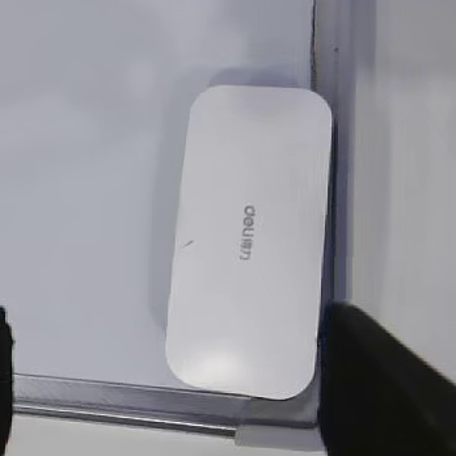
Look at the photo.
[INFO] the eraser at (x=250, y=256) distance from lens (centimetres): 27
[INFO] the eraser at (x=250, y=256) lateral side: right
